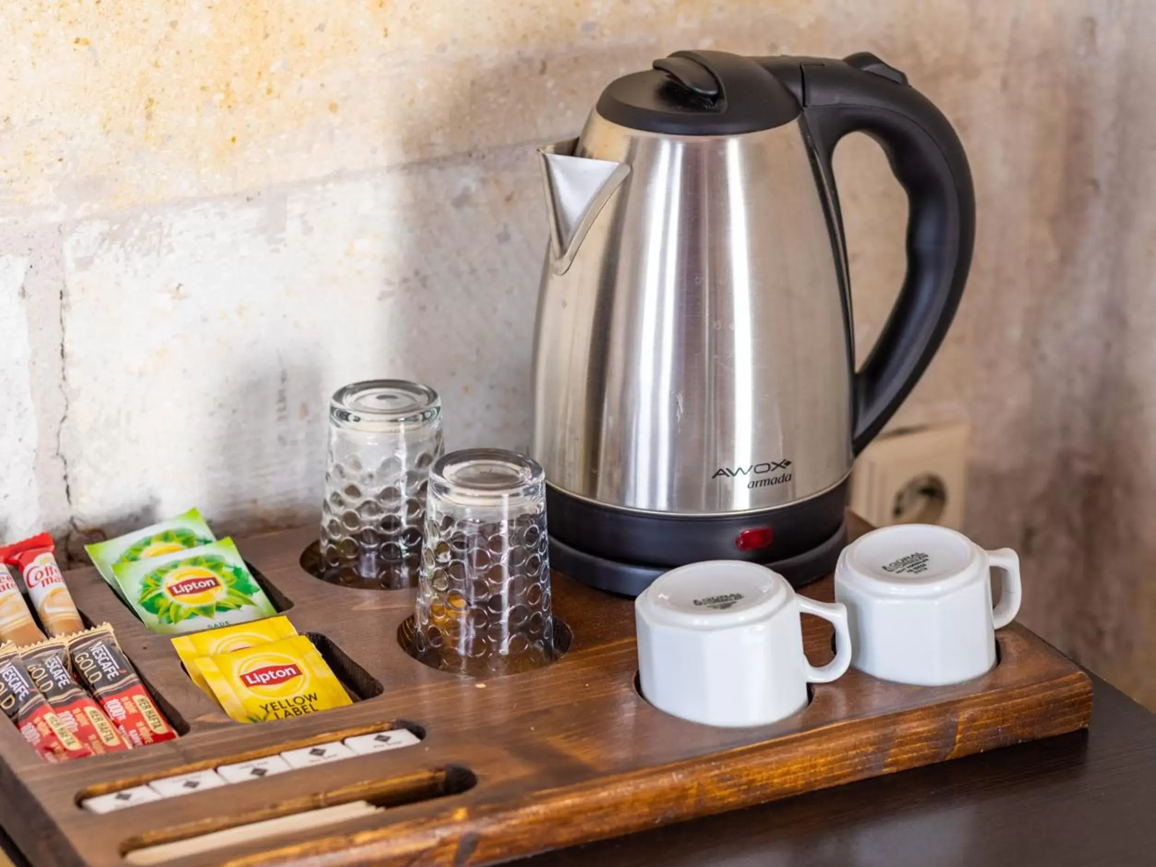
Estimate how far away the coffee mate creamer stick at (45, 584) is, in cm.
169.5
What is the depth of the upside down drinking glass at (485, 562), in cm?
165.2
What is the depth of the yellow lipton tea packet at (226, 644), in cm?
166.9
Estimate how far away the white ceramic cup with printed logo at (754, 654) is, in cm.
160.5
